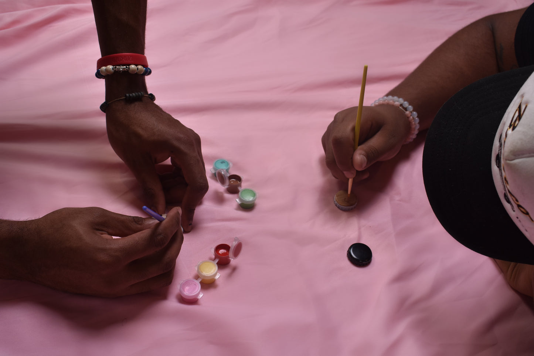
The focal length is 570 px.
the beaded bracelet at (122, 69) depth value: 668 millimeters.
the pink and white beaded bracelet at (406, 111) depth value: 735 millimeters.
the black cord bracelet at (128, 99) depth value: 667 millimeters.
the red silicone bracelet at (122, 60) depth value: 670 millimeters.
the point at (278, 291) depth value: 601 millimeters.
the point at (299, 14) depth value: 978 millimeters.
